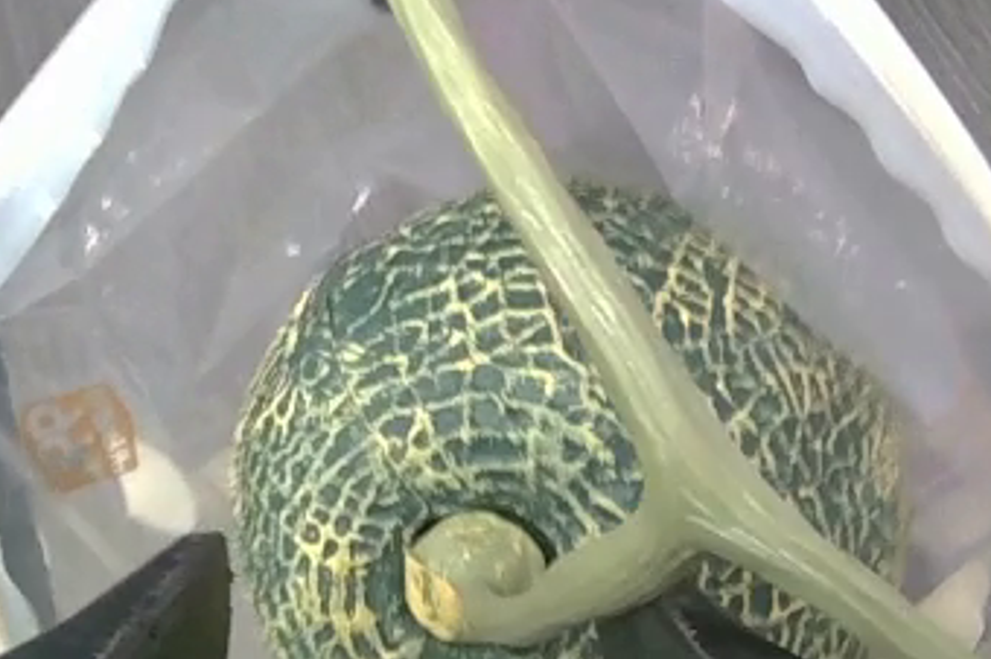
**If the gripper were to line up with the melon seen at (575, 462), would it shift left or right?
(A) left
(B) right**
B

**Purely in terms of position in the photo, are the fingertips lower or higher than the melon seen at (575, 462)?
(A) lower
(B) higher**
A

